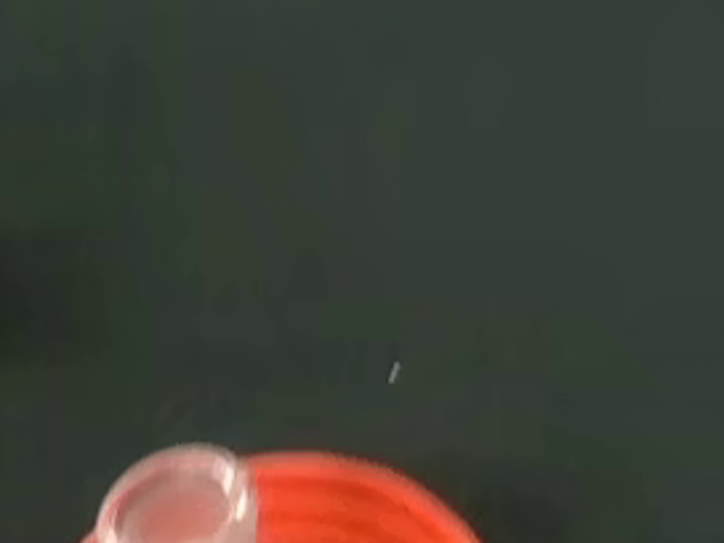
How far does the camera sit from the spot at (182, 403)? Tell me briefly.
Depth: 400 mm.
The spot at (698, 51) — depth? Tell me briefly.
Around 456 mm.
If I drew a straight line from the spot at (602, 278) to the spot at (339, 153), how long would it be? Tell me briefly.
Around 88 mm, point to point.
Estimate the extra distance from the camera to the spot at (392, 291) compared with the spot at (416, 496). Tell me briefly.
102 mm more distance.
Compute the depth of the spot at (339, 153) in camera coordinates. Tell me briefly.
The camera is 451 mm from the spot at (339, 153).
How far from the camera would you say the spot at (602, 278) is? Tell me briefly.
Roughly 406 mm.
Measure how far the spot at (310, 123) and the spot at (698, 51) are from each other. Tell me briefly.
I'd say 112 mm.
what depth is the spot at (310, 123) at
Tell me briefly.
Estimated at 461 mm.
